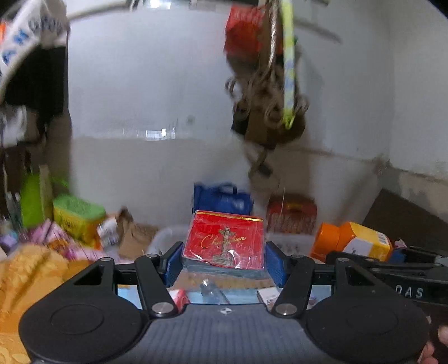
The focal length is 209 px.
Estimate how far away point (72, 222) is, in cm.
76.6
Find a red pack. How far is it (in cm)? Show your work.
Pixel: (225, 241)
Opposite edges: (188, 235), (264, 245)
Size in pixels = sqrt((264 - 188)**2 + (245 - 235)**2) = 77 px
Physical size ~ 5.1 cm
Distance = focal length * physical size / size in pixels = 209 * 5.1 / 77 = 13.8 cm
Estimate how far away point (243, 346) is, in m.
0.044
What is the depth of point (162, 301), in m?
0.064
